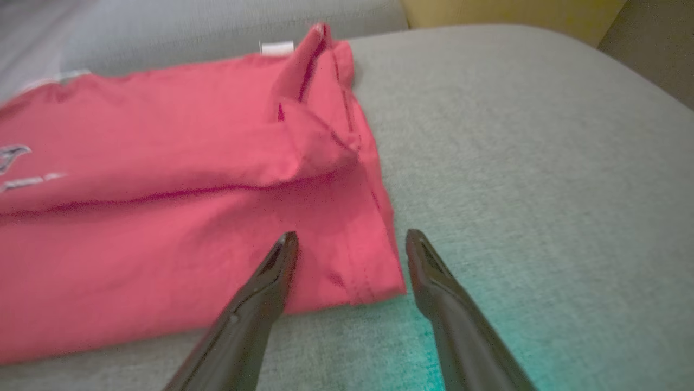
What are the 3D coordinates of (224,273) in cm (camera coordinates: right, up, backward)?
(-4.7, -2.2, -10.3)

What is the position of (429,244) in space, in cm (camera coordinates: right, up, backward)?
(3.0, -1.0, -9.8)

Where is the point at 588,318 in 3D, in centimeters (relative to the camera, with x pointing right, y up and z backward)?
(9.4, -3.9, -10.1)

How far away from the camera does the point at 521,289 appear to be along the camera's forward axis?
108 mm

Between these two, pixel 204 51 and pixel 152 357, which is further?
pixel 204 51

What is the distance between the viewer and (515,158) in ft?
0.485

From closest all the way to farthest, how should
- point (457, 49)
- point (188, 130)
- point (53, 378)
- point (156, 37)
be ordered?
point (53, 378) → point (188, 130) → point (457, 49) → point (156, 37)

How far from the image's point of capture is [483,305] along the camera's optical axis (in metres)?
0.105

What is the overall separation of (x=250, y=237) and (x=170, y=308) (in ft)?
0.125

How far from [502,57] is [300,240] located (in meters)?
0.235

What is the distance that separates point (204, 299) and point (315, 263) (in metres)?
0.043

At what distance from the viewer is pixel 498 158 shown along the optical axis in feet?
0.486

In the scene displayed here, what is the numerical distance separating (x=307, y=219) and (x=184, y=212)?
5.4 centimetres

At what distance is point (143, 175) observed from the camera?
0.116 m

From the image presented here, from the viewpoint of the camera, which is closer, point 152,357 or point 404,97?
point 152,357

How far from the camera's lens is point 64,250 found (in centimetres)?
11.0

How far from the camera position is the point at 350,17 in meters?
0.391

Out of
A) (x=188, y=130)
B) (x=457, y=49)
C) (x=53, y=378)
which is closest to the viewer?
(x=53, y=378)

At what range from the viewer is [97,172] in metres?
0.116

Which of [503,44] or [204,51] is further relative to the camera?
[204,51]

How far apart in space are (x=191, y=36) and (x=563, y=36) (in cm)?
46.5

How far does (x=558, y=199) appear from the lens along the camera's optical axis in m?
0.132

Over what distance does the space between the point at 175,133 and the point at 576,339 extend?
226 mm
